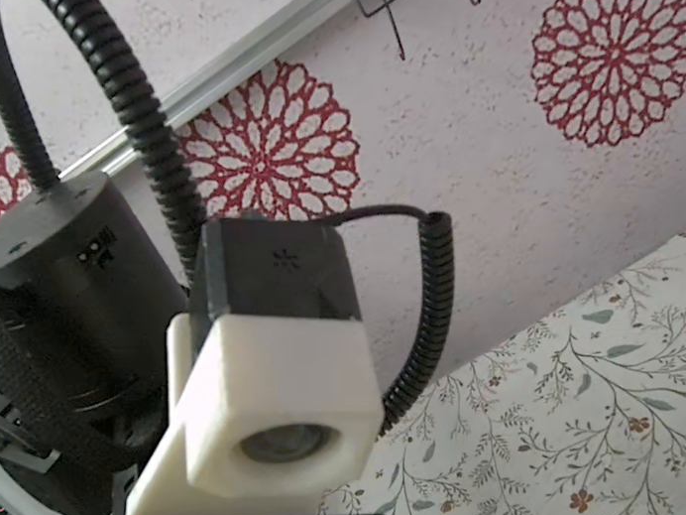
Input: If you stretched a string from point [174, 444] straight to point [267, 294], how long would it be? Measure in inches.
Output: Roughly 1.7 in in a straight line.
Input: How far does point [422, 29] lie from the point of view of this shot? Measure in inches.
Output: About 26.8 in.
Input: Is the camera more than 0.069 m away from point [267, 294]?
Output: Yep
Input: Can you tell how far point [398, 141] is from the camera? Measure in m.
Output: The depth is 0.714 m.
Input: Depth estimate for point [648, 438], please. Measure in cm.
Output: Close to 50.0 cm.
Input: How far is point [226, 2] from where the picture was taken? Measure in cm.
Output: It's about 66.0 cm away.
